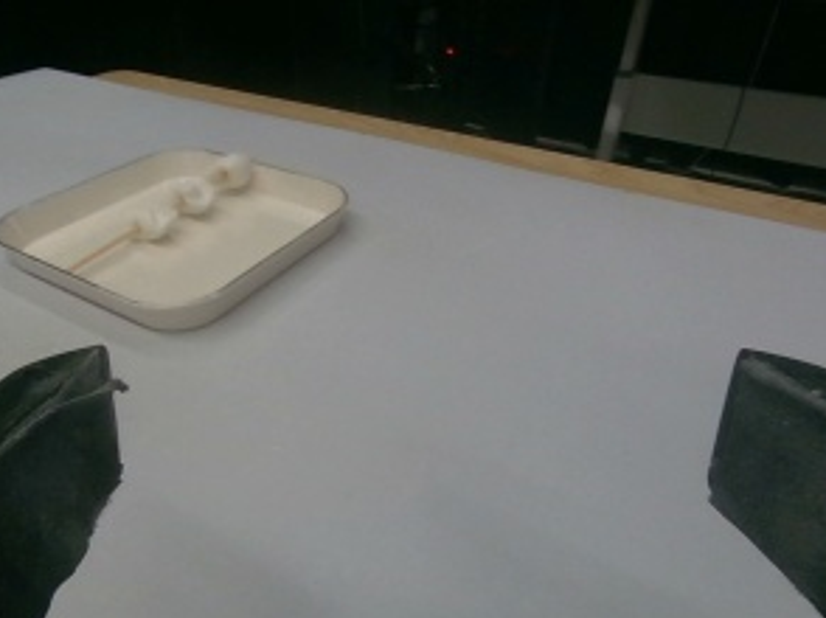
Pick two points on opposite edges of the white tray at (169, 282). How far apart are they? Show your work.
Physical span ~ 15.6 cm
Edges: (61, 285), (322, 181)
Span in the image = sqrt((322 - 61)**2 + (285 - 181)**2) = 281 px
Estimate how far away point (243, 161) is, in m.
0.383
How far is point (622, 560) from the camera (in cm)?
18.0
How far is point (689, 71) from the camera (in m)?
1.498
